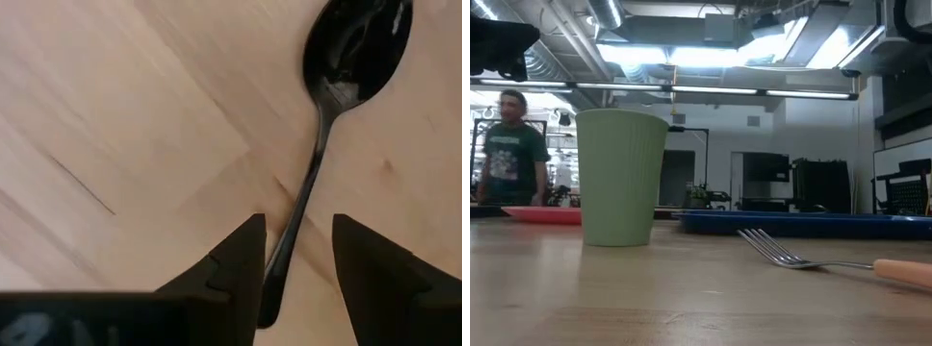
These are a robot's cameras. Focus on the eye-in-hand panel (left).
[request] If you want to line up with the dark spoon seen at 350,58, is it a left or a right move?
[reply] Right.
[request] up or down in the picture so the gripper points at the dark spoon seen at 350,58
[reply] Up.
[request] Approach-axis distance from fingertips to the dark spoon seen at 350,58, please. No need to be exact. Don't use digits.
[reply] Four centimetres.
